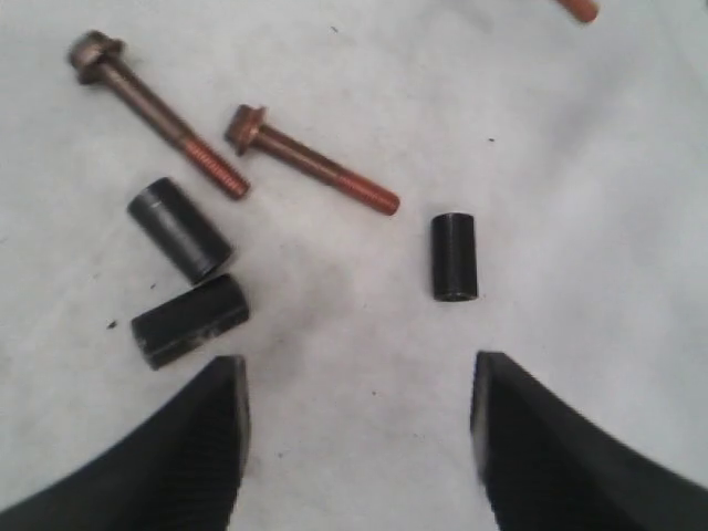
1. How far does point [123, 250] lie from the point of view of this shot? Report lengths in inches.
7.4 inches
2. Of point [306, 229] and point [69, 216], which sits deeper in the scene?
Point [306, 229]
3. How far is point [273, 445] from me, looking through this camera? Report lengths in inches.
7.6 inches
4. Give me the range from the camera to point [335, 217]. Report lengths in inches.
8.7 inches
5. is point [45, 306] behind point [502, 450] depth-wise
Yes
